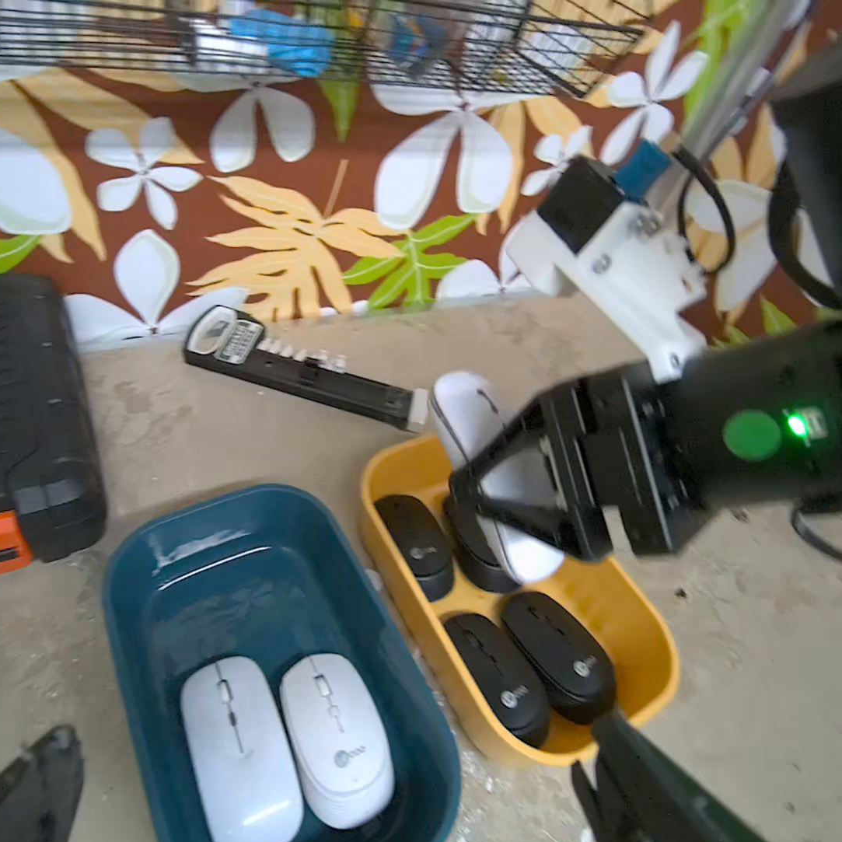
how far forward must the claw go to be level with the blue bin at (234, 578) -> 26.6 cm
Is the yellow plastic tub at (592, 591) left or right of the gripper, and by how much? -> right by 20.1 cm
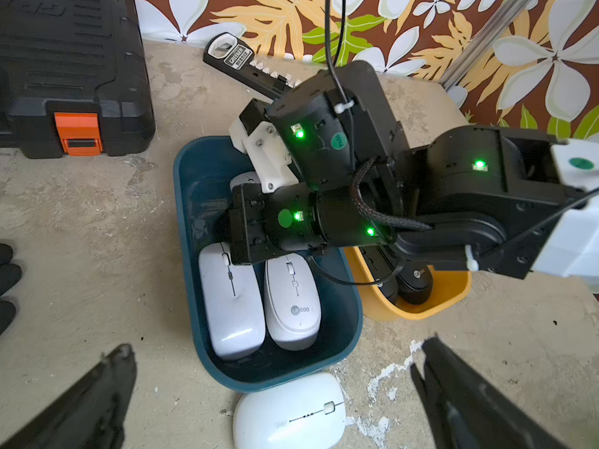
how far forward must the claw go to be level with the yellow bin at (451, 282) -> 23.3 cm
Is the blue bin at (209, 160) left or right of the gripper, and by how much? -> left by 8.9 cm
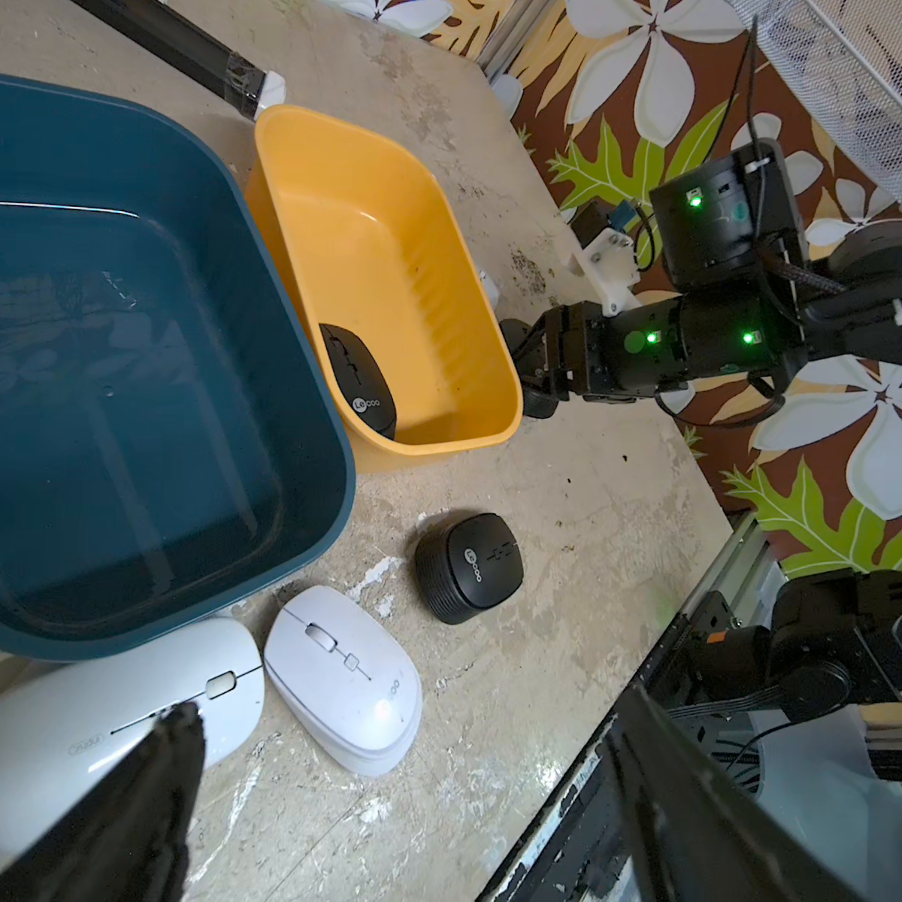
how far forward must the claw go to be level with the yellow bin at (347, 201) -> 39.4 cm
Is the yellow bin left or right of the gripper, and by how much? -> left by 6.0 cm
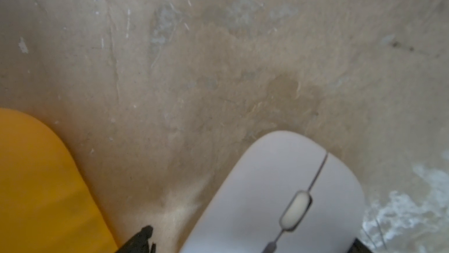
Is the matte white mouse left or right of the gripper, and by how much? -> right by 2.5 cm
